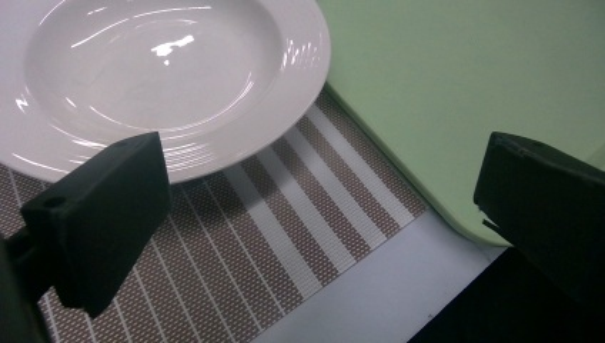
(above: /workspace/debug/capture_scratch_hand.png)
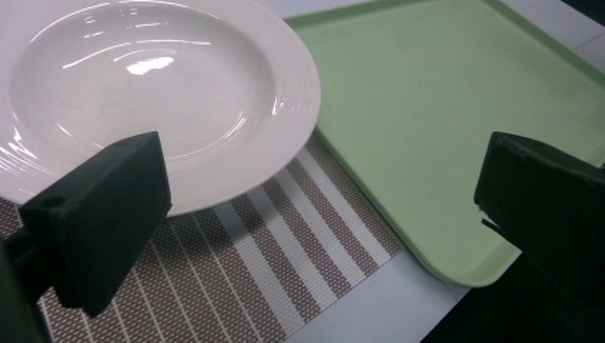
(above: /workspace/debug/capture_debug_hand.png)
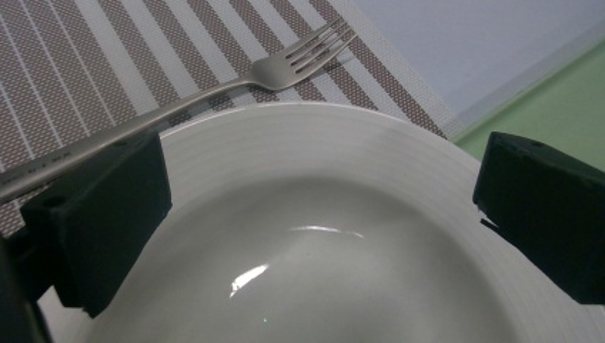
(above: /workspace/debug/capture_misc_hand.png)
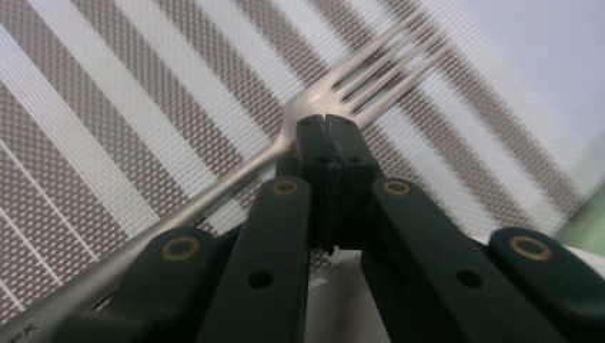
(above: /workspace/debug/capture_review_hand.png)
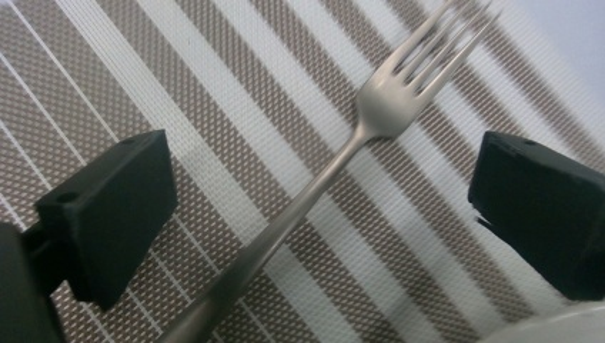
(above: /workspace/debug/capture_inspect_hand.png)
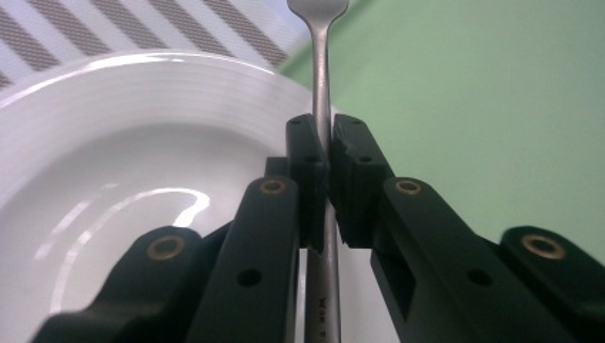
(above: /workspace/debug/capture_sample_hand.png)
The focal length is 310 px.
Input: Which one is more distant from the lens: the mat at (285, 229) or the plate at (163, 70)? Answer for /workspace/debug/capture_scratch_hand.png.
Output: The plate.
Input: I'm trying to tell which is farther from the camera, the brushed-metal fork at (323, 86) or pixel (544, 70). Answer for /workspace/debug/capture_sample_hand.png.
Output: Pixel (544, 70), I'd say.
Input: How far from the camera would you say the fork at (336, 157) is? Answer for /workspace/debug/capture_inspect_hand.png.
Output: The fork at (336, 157) sits about 11.0 cm away.
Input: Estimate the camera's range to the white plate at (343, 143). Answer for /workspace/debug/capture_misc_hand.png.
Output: Its depth is about 12.8 cm.
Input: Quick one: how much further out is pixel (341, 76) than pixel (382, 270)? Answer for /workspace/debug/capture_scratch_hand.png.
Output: Pixel (341, 76) is 6.3 cm farther back.
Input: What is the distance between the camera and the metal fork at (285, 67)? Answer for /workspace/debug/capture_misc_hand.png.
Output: 17.6 cm.
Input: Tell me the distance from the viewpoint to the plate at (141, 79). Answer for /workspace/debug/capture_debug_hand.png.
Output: Looks like 22.2 cm.
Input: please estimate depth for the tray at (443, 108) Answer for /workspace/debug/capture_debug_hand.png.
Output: 28.5 cm from the camera.
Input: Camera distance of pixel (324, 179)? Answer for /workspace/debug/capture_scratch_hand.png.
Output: The camera is 19.0 cm from pixel (324, 179).
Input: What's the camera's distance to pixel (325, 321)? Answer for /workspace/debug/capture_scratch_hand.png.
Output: The camera is 15.2 cm from pixel (325, 321).
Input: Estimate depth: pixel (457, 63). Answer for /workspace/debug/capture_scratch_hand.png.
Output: I'd say 24.6 cm.
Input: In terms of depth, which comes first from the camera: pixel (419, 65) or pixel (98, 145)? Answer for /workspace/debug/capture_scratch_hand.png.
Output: Pixel (98, 145) is closest.
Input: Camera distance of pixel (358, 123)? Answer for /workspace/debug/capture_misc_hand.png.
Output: Its depth is about 12.9 cm.
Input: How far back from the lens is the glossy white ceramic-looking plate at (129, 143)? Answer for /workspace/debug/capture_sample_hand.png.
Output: Its depth is about 13.6 cm.
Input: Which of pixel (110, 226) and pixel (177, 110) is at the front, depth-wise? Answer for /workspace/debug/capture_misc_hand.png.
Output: Pixel (110, 226) is nearer.
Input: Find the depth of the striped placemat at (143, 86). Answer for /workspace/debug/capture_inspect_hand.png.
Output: About 10.5 cm from the camera.
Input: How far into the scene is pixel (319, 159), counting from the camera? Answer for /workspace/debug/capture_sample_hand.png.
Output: Around 8.5 cm.
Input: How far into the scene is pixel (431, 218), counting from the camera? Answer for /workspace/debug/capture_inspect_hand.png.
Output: It's 11.2 cm away.
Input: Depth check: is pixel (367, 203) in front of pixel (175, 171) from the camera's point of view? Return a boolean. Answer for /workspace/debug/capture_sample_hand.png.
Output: True
